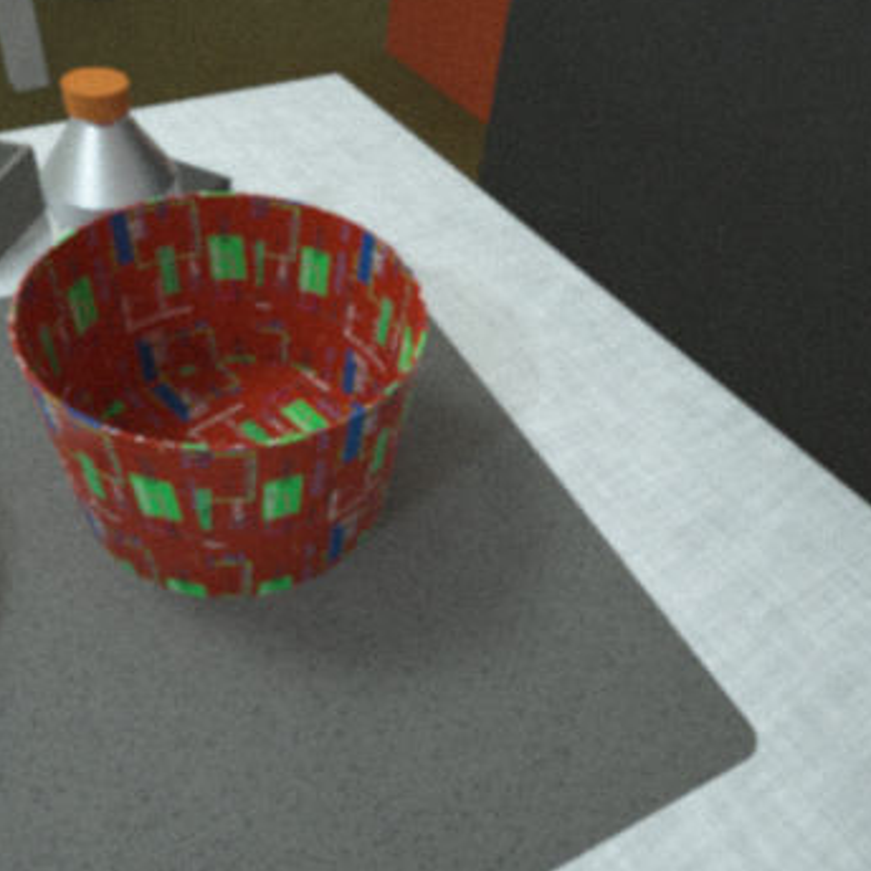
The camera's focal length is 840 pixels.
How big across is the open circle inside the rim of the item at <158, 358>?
17.3 centimeters.
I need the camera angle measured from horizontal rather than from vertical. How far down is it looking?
46 degrees.
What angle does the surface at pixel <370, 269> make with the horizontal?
86 degrees.
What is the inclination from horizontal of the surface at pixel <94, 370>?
86 degrees.
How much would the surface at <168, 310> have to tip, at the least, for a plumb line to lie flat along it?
4 degrees.
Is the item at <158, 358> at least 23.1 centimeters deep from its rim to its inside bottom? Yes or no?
No.
